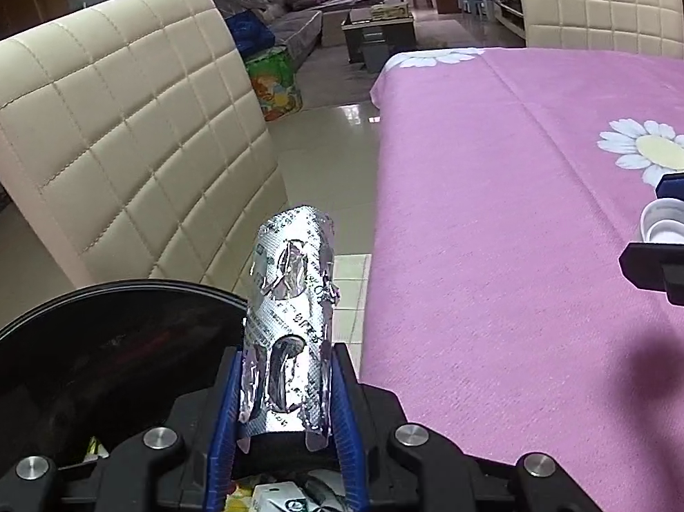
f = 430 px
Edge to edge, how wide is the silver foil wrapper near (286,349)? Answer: approx. 2.4 cm
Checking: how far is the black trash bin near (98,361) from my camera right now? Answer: approx. 23.8 cm
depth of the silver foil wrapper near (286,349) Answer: approx. 10.8 cm
